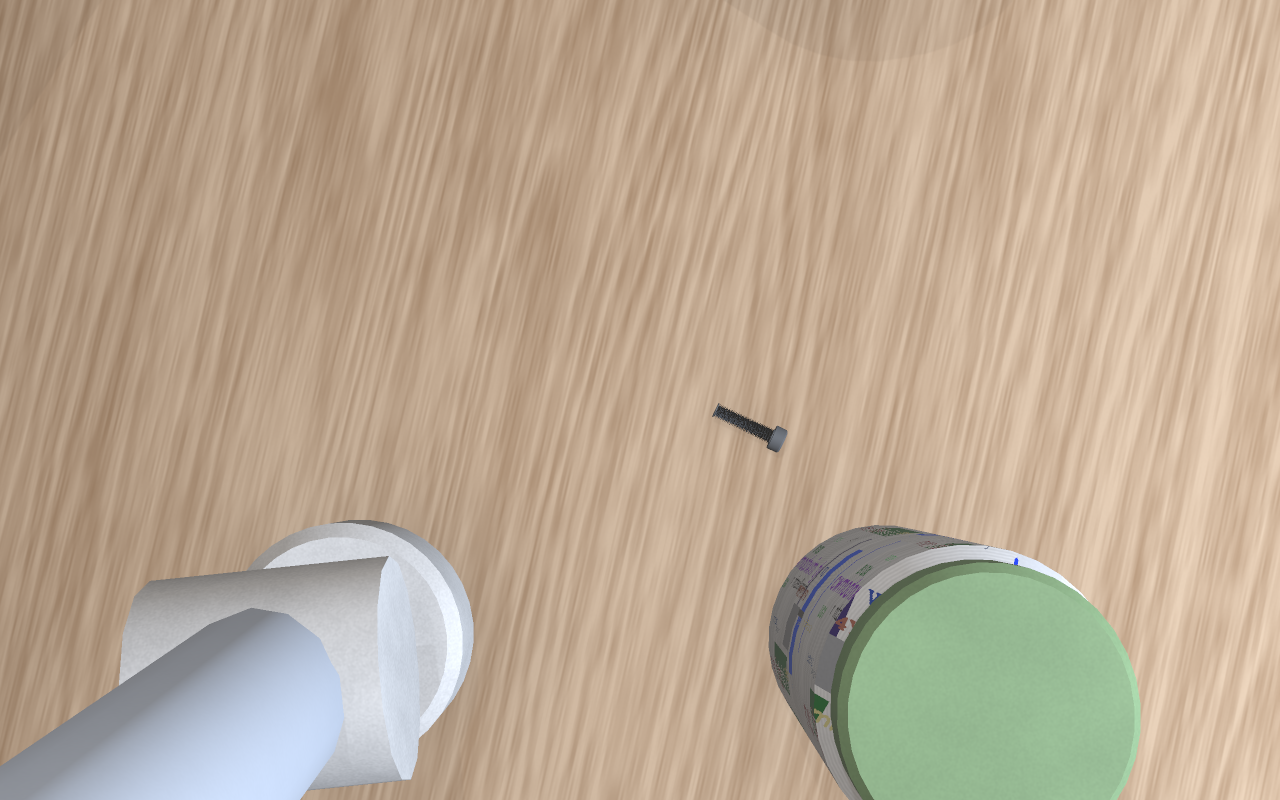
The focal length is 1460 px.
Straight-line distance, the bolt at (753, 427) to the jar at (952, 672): 6 inches.
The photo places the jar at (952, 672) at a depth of 12 inches.
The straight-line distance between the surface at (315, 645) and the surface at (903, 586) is 5 inches.
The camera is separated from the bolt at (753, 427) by 18 inches.
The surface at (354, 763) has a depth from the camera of 13 inches.
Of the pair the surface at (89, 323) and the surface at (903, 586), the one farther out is the surface at (89, 323).
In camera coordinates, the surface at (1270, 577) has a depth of 18 inches.
